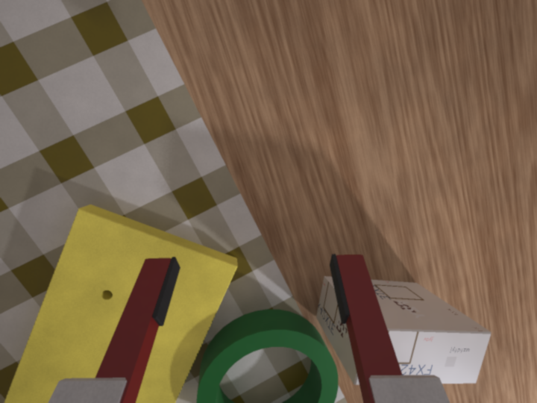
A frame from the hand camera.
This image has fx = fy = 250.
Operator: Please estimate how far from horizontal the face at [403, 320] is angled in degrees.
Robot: 90
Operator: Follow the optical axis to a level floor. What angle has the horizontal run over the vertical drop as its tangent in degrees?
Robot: 14
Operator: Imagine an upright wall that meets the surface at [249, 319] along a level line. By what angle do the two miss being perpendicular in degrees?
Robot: 90
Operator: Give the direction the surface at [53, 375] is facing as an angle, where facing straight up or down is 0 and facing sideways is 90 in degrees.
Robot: 0
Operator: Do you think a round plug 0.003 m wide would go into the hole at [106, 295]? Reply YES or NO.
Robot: YES.
